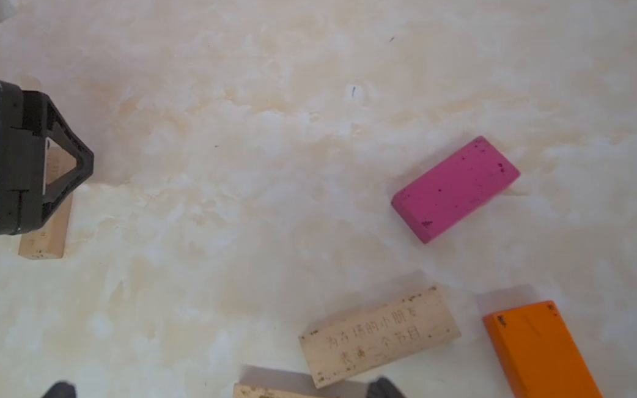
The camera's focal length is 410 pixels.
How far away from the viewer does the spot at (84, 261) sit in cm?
24.9 cm from the camera.
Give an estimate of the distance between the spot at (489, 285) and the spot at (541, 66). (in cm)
Just about 14.0 cm.
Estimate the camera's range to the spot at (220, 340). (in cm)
Roughly 23.7 cm.
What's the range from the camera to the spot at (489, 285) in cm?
25.2 cm, roughly.
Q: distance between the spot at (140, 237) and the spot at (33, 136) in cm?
Looks like 11.0 cm.
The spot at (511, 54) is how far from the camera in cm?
The spot at (511, 54) sits about 30.4 cm away.
